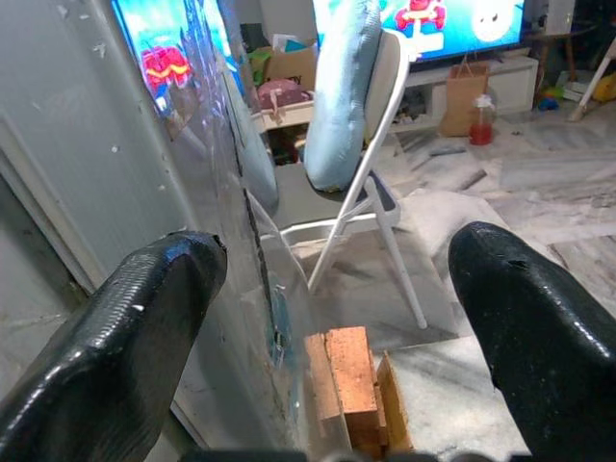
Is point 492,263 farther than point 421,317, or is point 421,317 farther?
point 421,317

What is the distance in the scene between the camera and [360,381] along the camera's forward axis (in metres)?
0.76

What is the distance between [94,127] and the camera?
9.7 centimetres

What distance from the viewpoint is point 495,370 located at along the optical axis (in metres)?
0.08

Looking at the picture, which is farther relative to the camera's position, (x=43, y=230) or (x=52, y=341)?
(x=43, y=230)

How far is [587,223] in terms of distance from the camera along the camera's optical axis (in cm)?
131.8

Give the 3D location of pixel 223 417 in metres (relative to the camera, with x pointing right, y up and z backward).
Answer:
(-0.033, -0.071, -0.147)

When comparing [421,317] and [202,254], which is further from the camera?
[421,317]

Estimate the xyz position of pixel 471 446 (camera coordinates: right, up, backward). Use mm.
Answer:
(330, -447, -807)

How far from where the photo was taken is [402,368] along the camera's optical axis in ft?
3.22

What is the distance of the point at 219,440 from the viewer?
0.15 metres

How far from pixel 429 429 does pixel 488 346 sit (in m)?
0.90

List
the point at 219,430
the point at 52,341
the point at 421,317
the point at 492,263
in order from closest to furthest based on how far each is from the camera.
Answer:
the point at 52,341 → the point at 492,263 → the point at 219,430 → the point at 421,317

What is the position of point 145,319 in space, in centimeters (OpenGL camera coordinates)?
(-2.7, -1.5, -6.5)

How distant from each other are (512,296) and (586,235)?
146.6 cm

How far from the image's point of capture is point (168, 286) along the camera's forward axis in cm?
7.3

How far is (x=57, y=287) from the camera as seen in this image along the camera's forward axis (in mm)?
98

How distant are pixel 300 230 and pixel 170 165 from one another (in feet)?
2.45

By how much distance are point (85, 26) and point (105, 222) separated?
51mm

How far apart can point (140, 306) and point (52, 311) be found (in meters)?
0.05

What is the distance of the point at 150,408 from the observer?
0.07 meters

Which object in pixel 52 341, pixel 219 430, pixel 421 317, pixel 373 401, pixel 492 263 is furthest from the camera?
pixel 421 317
